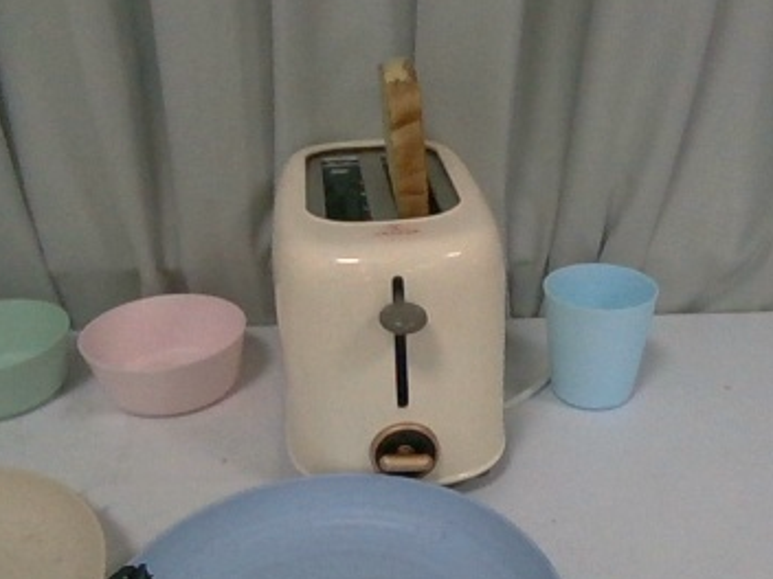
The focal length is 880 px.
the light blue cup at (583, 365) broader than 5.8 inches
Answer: no
